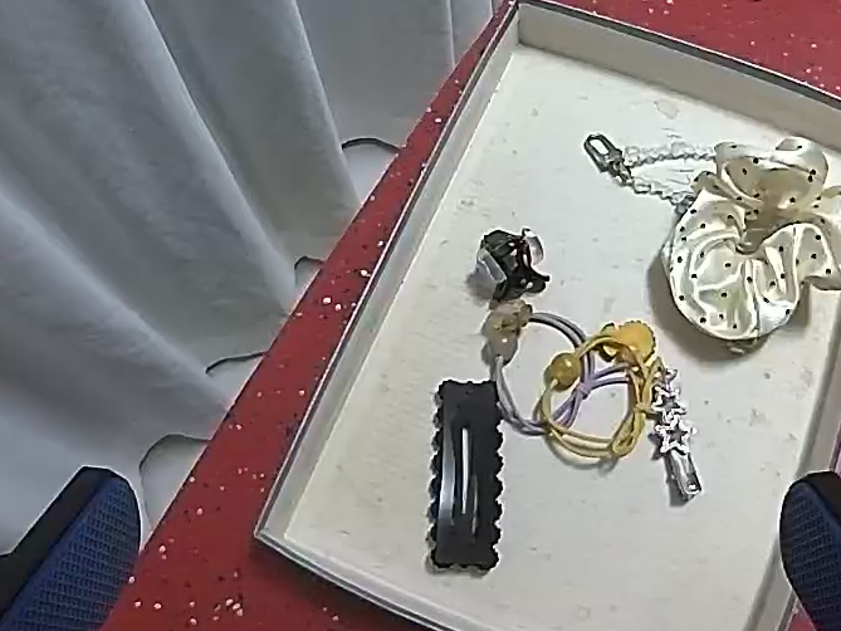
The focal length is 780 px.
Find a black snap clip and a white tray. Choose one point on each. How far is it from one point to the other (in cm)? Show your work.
Black snap clip: at (464, 489), depth ≈ 31.1 cm
White tray: at (324, 386), depth ≈ 30.9 cm
Difference across the image ≈ 7.1 cm
Depth difference = 31.1 − 30.9 = 0.2 cm
Straight-line distance = √(difference across the image² + depth difference²) = √(7.1² + 0.2²) = 7.1 cm
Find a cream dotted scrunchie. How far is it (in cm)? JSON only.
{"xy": [758, 250], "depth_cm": 32.6}
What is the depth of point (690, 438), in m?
0.32
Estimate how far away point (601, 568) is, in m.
0.30
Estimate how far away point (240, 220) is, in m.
0.67
